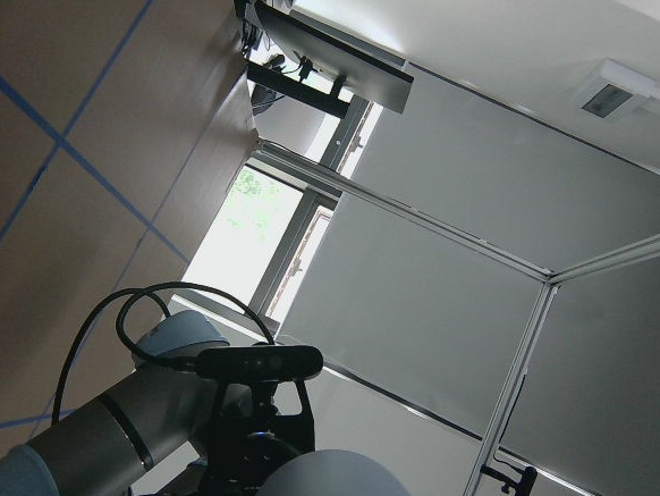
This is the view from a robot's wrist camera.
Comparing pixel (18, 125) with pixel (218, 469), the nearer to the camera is pixel (218, 469).
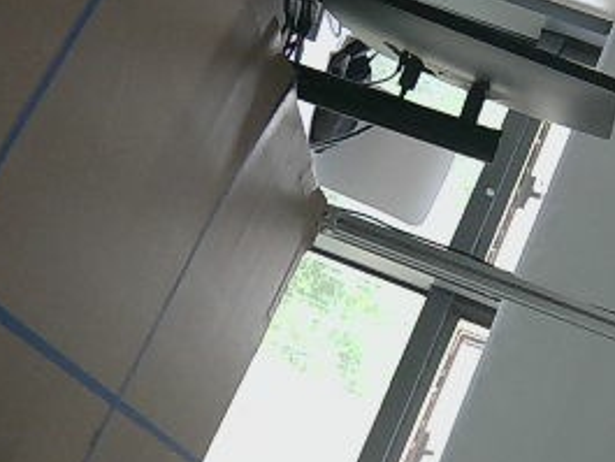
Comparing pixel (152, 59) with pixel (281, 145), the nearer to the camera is pixel (152, 59).
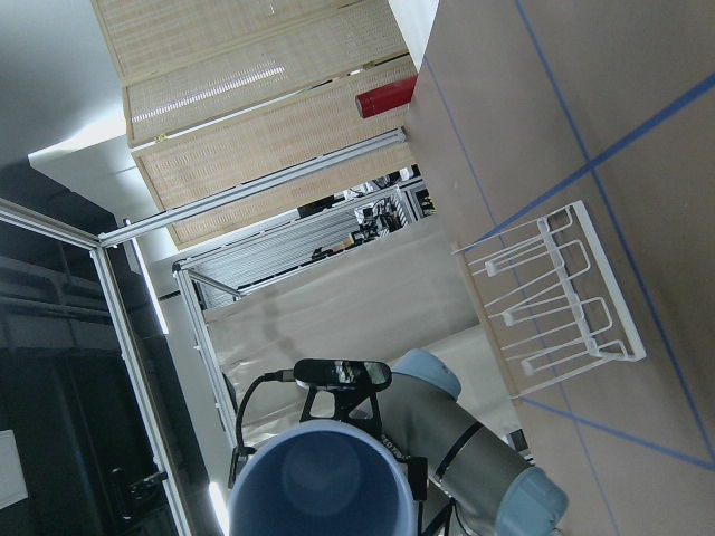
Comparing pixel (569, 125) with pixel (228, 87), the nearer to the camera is pixel (569, 125).
